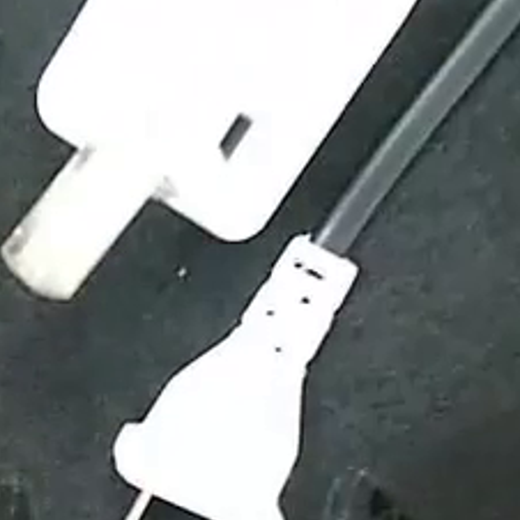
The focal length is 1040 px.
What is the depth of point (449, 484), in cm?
15.0
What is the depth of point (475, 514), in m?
0.152
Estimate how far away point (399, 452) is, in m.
0.148
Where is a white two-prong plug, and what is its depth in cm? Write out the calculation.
Pixel: (212, 452)
Endpoints: (160, 396), (300, 436)
Apparent size = √((300 − 160)² + (436 − 396)²) = 146 px
Actual size ≈ 2.0 cm
Depth = focal length × actual size / apparent size = 1040 × 2.0 / 146 = 14.2 cm
